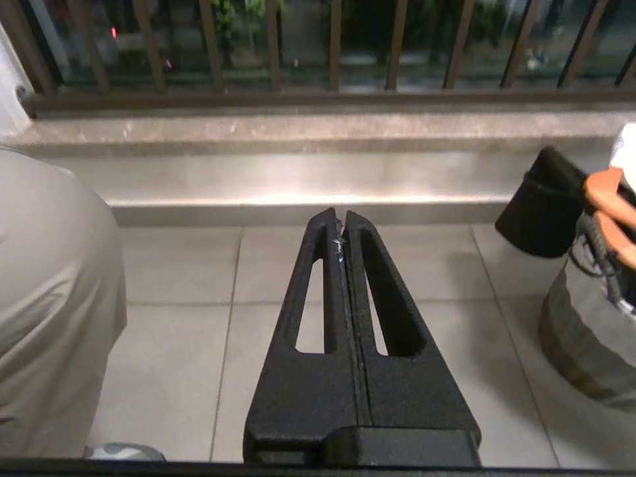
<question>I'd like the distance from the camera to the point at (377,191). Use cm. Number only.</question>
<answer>104.7</answer>
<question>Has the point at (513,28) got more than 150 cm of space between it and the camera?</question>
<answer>No.</answer>
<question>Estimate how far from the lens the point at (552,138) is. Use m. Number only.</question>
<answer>0.930</answer>
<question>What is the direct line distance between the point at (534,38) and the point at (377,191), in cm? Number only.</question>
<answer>44.6</answer>
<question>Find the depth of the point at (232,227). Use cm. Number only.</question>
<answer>109.5</answer>
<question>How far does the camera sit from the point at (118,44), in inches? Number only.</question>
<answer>35.2</answer>
